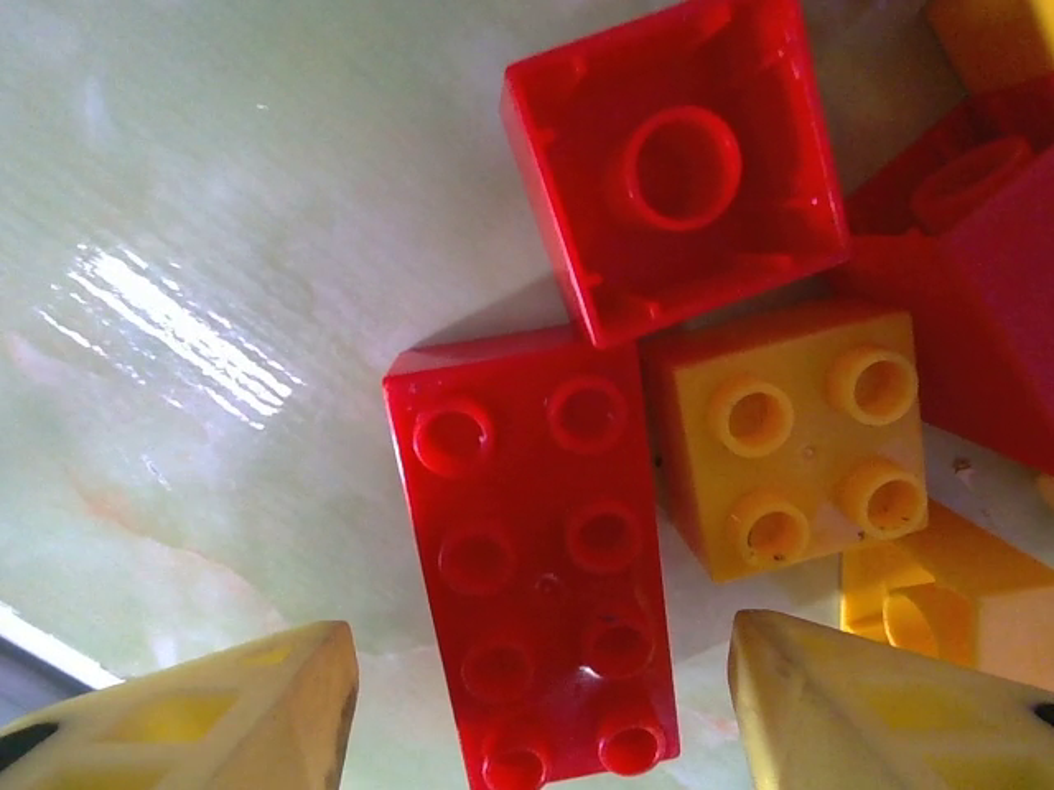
Question: Looking at a see-through print of this image from the printed side, is the yellow square brick located at (791, 436) to the left or right of the long red brick located at (536, 552)?
Answer: Right.

Question: Pulling a string tight with the yellow square brick located at (791, 436) as the anchor and the long red brick located at (536, 552) as the far end, which way does it stretch in the image, left or right?
Answer: Left.

